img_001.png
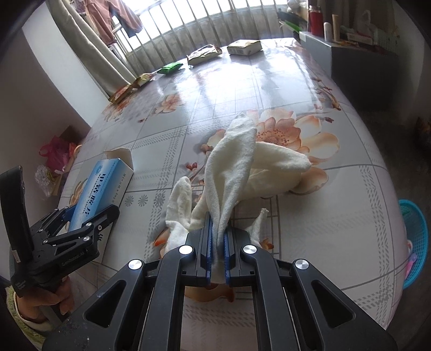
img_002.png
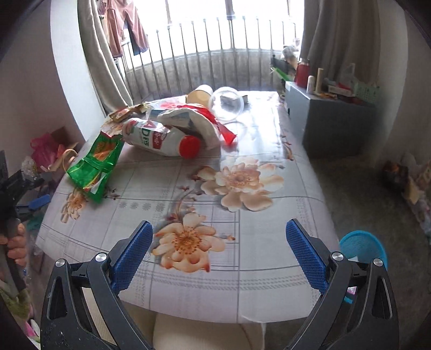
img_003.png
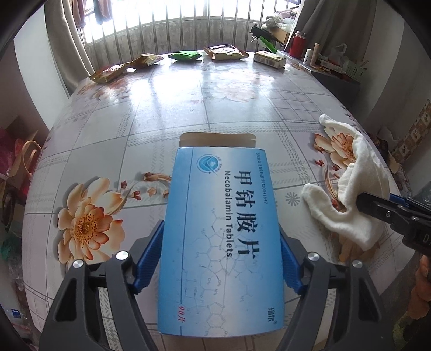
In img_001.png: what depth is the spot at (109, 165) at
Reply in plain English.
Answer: The depth is 17.2 cm.
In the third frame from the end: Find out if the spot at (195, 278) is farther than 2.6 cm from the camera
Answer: Yes
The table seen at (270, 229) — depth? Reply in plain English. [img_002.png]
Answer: Close to 19.0 cm.
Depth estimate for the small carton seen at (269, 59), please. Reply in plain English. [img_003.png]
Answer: 31.3 cm or so.
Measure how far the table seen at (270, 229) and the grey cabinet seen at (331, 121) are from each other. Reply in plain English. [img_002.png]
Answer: The distance is about 87.2 cm.
